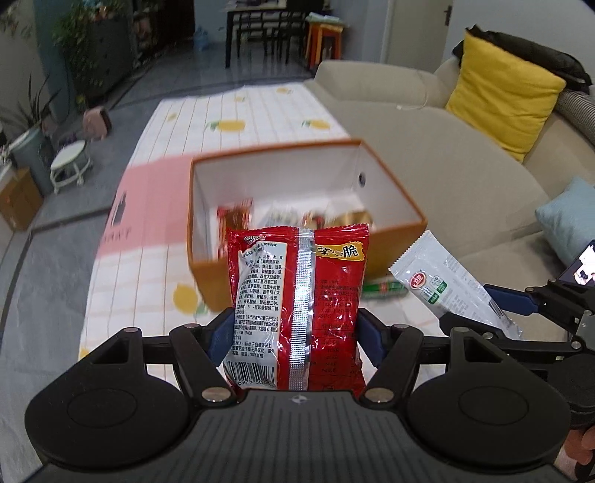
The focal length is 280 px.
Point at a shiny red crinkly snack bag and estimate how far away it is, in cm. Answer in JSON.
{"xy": [298, 308], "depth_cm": 12.8}
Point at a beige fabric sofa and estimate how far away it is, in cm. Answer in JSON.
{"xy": [446, 156], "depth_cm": 64.7}
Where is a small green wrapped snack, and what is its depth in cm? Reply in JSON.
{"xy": [383, 290], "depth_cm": 36.1}
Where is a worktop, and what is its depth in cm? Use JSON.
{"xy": [260, 123], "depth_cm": 69.8}
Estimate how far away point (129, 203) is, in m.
0.484
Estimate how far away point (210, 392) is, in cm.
6.1
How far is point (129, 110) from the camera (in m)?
1.814
